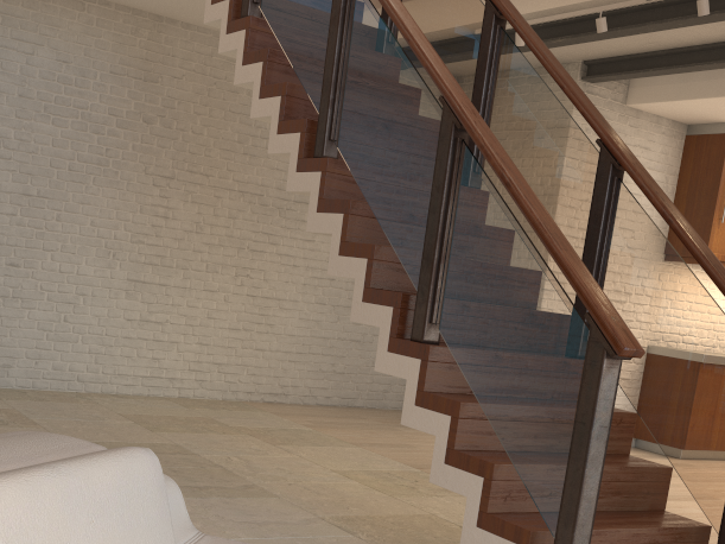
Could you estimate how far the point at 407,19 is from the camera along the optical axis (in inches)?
185

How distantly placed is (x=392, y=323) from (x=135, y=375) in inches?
170

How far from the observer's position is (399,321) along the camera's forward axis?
173 inches

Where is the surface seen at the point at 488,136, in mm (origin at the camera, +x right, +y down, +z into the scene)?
(485, -510, 4135)

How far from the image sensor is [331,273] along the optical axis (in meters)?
4.90

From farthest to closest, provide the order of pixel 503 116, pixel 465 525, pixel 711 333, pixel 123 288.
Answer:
pixel 123 288
pixel 503 116
pixel 711 333
pixel 465 525

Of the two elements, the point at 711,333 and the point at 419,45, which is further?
the point at 419,45

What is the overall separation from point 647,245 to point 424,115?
111 centimetres

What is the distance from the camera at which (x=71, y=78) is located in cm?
790

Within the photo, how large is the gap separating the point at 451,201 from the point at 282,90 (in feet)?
5.16

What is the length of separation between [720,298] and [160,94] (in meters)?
5.25

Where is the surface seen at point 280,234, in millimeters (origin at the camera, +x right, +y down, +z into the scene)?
(-683, -297, 8875)

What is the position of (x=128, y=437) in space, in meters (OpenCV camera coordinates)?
(-1.44, 1.01, 6.33)

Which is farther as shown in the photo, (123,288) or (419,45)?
(123,288)

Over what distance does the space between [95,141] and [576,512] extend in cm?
562

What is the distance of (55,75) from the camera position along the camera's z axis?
7842mm

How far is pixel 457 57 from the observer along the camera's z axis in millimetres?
5882

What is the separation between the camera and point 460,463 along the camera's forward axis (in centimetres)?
393

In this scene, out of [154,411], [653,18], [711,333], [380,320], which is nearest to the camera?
[711,333]

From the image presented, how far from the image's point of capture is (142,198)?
8226 millimetres

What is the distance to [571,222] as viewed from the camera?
4958 mm

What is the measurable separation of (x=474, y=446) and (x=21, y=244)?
4.81 meters
